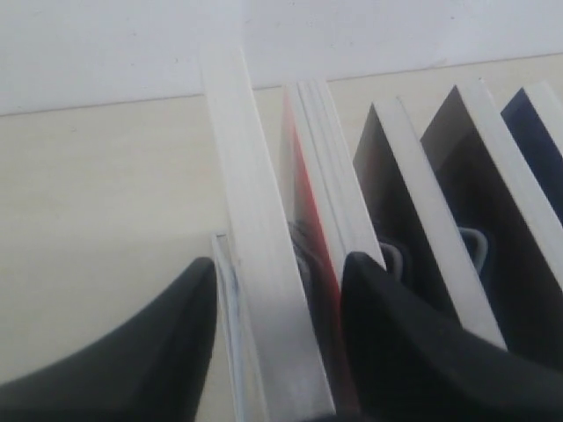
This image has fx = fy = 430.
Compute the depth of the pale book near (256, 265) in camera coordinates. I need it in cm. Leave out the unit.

13.3

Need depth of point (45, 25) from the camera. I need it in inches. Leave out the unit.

13.0

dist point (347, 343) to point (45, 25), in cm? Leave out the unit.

33.4

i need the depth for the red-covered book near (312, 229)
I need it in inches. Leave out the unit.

5.9

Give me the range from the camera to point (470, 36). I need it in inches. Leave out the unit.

17.5

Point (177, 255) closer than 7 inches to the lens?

No

